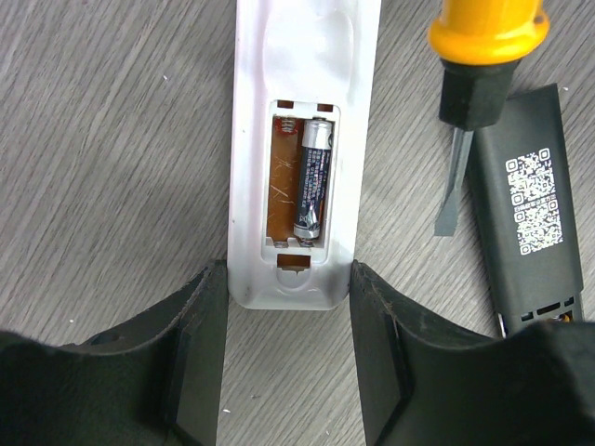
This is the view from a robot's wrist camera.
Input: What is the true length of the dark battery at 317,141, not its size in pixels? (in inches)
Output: About 1.7 in.
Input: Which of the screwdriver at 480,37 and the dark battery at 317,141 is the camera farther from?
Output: The dark battery, I'd say.
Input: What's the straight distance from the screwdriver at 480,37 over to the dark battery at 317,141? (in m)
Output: Looks like 0.072 m.
